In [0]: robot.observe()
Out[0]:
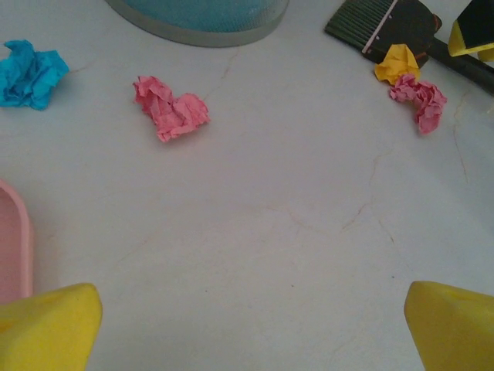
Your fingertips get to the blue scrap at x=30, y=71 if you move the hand 16.1 cm to the left, 5.2 cm up and 16.3 cm forward.
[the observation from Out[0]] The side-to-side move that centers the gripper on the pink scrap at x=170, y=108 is 6.1 cm to the left.
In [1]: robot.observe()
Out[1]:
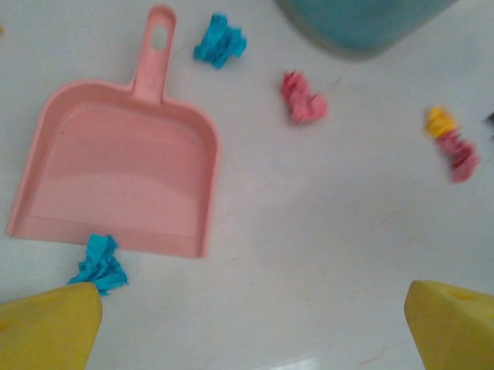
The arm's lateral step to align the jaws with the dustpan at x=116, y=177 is 11.2 cm to the left.
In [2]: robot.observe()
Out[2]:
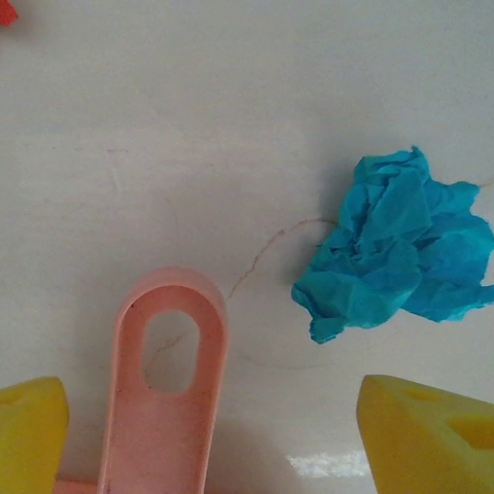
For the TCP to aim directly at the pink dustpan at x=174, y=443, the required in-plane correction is 0.9 cm to the left and 1.7 cm down.
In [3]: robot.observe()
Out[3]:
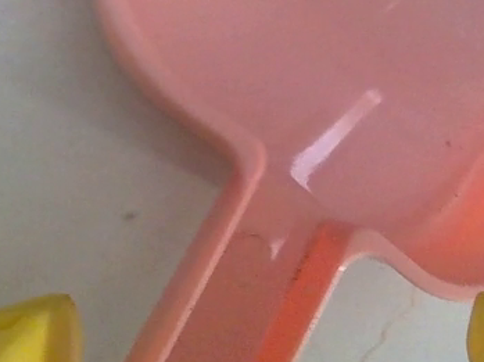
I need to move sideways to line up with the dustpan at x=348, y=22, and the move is 2.0 cm to the right.
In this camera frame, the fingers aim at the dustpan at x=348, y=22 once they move up.
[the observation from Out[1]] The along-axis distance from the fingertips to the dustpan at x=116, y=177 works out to 16.0 cm.
